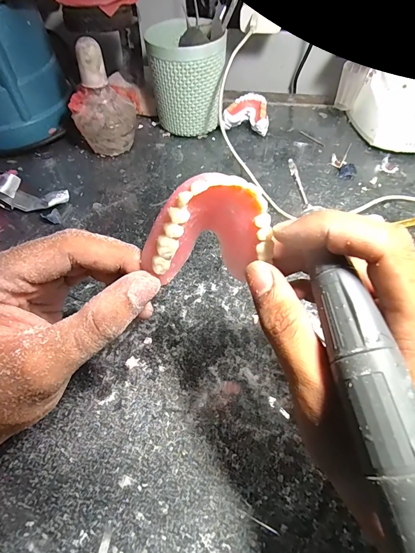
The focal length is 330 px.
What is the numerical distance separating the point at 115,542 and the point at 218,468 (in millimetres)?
72

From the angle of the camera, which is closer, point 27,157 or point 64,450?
point 64,450

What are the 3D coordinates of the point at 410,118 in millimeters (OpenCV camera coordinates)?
(238, -186, 383)

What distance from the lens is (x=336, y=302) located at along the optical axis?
0.132 meters

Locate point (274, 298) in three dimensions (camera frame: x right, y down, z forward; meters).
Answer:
(0.030, 0.010, 0.146)

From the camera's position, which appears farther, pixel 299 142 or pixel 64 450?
pixel 299 142

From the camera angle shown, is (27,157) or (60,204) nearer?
(60,204)

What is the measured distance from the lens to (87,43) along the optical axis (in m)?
0.335

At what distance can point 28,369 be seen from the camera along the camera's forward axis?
13.9 cm

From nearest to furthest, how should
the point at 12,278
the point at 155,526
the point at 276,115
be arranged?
the point at 12,278
the point at 155,526
the point at 276,115

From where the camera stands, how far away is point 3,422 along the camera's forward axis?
0.150 m

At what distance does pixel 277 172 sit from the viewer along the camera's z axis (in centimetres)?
39.8

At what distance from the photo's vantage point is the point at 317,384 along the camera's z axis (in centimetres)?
13.5

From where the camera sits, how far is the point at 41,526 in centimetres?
19.9

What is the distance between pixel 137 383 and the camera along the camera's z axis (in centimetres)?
24.8

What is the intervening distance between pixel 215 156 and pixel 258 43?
20.9 cm

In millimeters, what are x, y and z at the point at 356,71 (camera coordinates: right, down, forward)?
(188, -258, 411)

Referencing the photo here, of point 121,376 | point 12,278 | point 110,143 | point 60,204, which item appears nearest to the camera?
point 12,278

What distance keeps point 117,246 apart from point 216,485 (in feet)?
0.541

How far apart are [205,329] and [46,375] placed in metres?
0.150

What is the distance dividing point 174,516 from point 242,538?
0.042m

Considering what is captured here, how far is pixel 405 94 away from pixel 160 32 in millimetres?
296

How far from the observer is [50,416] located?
0.768 feet
